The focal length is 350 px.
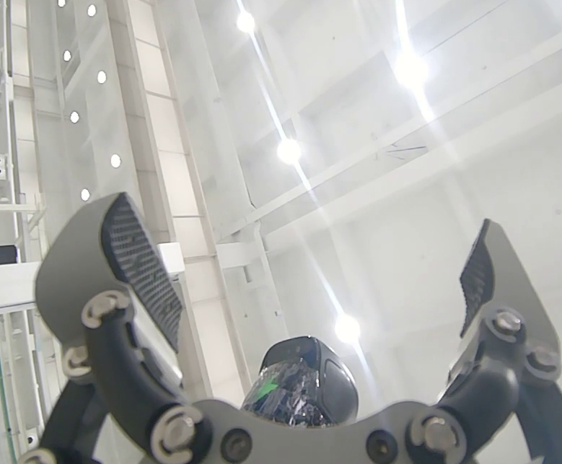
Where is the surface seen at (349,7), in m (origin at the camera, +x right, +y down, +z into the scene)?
(0.889, -2.967, 4.245)

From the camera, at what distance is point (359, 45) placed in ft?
13.91

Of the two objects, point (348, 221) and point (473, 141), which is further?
point (348, 221)

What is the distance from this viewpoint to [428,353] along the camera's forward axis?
166.10 inches

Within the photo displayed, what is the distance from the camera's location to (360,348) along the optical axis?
4.77 metres

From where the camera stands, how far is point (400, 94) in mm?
4154

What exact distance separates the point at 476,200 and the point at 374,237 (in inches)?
52.65

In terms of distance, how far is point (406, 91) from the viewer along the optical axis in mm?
4094

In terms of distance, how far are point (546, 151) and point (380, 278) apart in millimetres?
2450

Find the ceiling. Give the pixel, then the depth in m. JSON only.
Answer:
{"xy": [486, 37], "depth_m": 3.885}

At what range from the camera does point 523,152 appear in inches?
143.43

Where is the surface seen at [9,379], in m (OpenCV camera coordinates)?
(-4.765, 2.576, 6.345)

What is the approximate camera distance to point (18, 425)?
629.3 cm

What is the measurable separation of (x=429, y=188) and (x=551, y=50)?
2046mm

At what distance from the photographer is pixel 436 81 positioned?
4.17 meters

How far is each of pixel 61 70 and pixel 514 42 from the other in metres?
8.26

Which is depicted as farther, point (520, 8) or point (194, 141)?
point (194, 141)

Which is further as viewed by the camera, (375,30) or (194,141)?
(194,141)
